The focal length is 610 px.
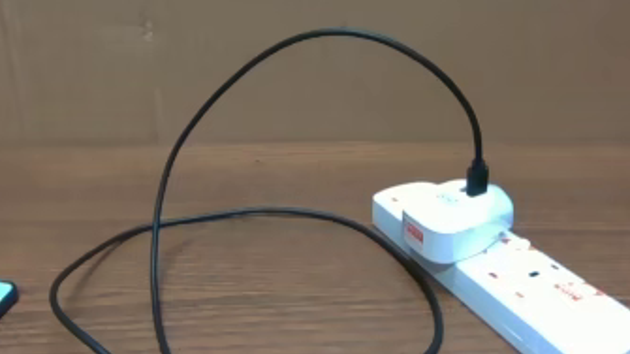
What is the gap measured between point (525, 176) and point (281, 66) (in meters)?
0.251

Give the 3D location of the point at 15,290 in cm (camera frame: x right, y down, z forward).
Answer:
(-20.2, 7.7, 39.8)

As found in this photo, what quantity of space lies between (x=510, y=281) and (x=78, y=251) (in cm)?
30.8

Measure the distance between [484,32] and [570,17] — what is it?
7.8cm

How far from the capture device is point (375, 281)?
42.2 cm

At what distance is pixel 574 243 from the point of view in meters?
0.463

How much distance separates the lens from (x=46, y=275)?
0.427 m

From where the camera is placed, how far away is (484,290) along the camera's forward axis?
1.240 ft

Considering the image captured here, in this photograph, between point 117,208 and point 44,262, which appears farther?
point 117,208

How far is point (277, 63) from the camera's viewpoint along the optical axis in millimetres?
603

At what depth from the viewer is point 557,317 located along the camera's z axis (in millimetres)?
352

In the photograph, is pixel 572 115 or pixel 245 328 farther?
pixel 572 115

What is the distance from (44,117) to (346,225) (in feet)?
1.186

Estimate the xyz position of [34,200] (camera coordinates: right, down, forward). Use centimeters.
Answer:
(-25.0, 2.1, 52.5)

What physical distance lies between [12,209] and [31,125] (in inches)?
6.19

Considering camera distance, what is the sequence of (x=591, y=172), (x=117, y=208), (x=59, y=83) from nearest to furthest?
(x=117, y=208) < (x=591, y=172) < (x=59, y=83)

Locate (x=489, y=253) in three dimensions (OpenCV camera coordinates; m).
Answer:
(0.112, 0.049, 0.405)

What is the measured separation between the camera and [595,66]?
1.965ft

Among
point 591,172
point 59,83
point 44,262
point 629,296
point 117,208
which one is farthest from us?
point 59,83

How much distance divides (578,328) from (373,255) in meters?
0.149

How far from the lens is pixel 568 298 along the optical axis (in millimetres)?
365

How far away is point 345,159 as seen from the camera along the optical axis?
0.595m

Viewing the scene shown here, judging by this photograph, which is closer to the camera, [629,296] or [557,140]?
[629,296]
